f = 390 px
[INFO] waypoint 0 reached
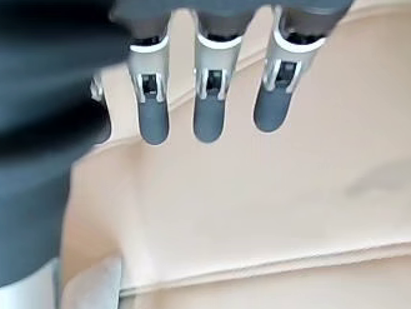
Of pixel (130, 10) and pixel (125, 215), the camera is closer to pixel (130, 10).
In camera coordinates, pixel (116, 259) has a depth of 485 mm.
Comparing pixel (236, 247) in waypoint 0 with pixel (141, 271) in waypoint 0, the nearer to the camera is pixel (236, 247) in waypoint 0.
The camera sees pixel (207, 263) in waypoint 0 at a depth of 405 mm.
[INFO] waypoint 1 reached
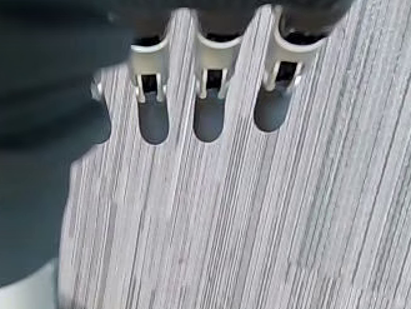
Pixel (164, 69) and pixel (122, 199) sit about 886 mm from each other.
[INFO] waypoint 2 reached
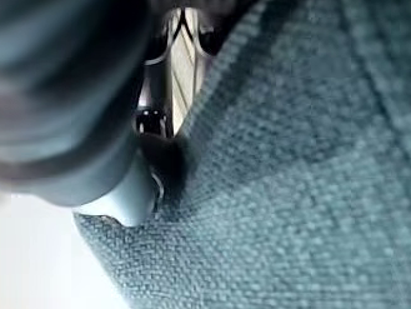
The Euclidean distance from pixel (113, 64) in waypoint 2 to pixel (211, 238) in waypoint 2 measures 64 mm.
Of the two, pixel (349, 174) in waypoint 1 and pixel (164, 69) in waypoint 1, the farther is pixel (349, 174) in waypoint 1.
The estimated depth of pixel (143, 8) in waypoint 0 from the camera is 77 mm.
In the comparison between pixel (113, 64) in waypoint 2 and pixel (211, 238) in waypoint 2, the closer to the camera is pixel (113, 64) in waypoint 2.
